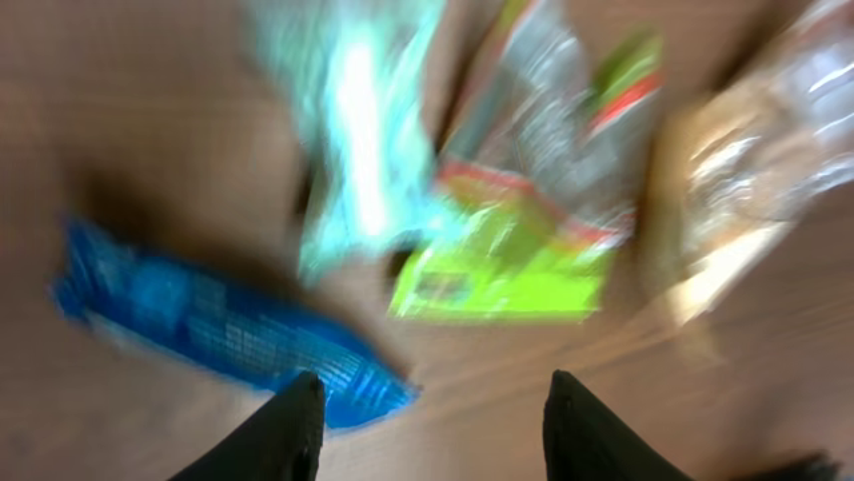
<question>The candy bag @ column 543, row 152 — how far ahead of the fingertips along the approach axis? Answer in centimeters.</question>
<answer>12.7 centimeters</answer>
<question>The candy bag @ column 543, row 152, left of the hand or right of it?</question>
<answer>right</answer>
